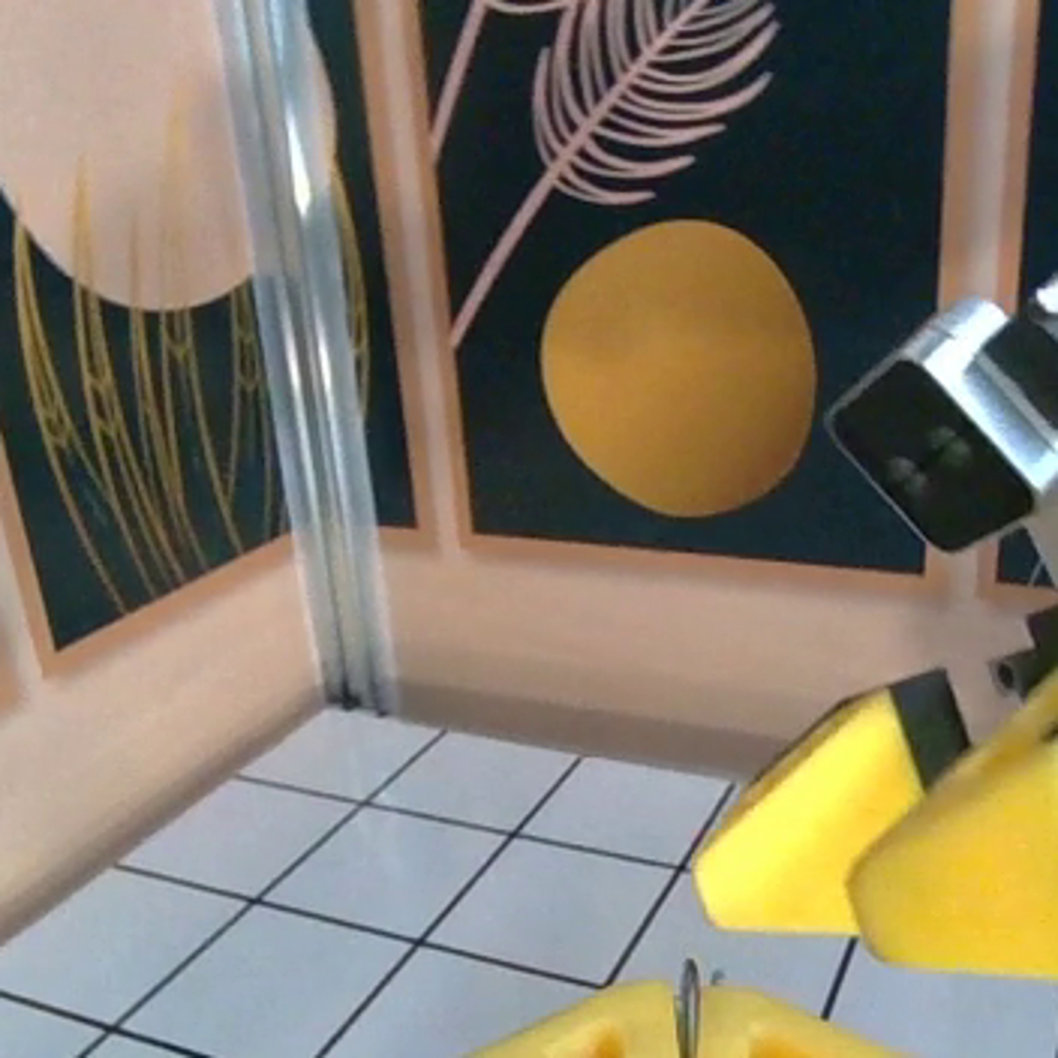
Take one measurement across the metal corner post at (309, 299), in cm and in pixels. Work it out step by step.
Actual size ≈ 5.7 cm
Endpoints: (259, 307), (348, 294)
Apparent size = √((348 − 259)² + (307 − 294)²) = 90 px
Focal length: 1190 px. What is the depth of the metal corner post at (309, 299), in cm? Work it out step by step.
Distance = focal length × actual size / apparent size = 1190 × 5.7 / 90 = 75.4 cm
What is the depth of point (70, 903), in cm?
62.2
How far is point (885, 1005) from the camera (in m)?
0.53
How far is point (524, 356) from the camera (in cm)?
75.8
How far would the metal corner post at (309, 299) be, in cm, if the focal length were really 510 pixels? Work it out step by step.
Distance = focal length × actual size / apparent size = 510 × 5.7 / 90 = 32.3 cm
